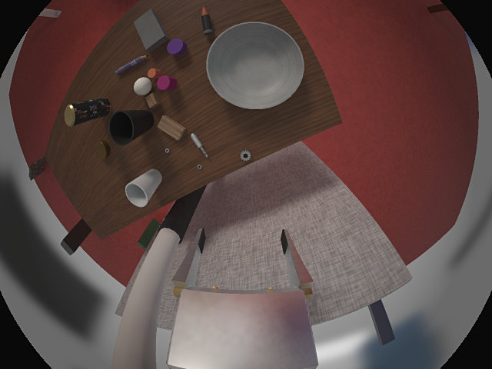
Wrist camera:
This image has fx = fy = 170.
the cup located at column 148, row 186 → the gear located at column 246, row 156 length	0.237 m
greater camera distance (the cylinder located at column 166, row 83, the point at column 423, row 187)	the point at column 423, row 187
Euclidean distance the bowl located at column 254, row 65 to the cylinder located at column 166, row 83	0.180 m
